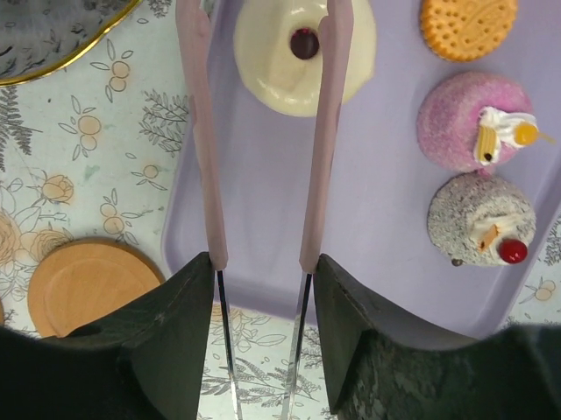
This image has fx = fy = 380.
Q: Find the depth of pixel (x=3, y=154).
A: around 21.5 centimetres
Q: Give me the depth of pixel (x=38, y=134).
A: around 21.3 centimetres
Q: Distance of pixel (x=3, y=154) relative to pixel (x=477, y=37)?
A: around 27.0 centimetres
